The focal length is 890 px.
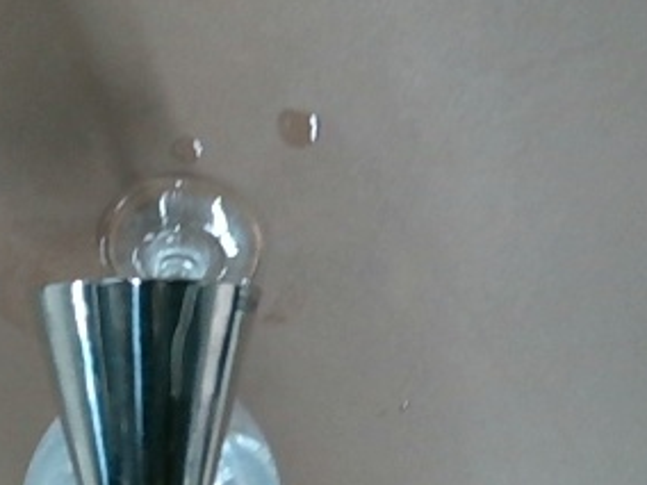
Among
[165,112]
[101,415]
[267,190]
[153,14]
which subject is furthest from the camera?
[267,190]

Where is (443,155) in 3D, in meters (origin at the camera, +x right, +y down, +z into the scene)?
(0.045, -0.034, 0.356)

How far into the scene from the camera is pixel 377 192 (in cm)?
36.2

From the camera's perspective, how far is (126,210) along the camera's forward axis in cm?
35.8

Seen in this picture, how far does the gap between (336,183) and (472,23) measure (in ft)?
0.26

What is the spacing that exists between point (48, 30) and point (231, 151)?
83mm

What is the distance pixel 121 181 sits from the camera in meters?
0.35

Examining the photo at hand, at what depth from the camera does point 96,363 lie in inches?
5.30

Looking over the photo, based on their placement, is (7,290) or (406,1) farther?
(7,290)

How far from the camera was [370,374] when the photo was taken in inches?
16.32

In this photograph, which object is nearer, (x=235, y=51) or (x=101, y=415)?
(x=101, y=415)

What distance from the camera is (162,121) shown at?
338mm

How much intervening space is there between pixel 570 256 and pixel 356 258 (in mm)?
89

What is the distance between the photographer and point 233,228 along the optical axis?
0.37 m

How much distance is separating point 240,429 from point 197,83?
0.555 ft

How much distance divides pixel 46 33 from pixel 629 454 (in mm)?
338

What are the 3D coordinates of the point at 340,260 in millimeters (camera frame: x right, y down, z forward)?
(6, 8, 379)

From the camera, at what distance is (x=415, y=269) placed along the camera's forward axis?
384 mm

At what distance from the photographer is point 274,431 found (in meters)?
0.43

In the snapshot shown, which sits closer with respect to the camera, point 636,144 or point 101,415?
point 101,415

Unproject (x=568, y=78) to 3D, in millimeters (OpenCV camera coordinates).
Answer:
(89, -60, 343)

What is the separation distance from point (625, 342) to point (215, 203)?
0.20 meters

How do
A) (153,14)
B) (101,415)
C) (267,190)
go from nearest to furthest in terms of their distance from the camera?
(101,415) < (153,14) < (267,190)
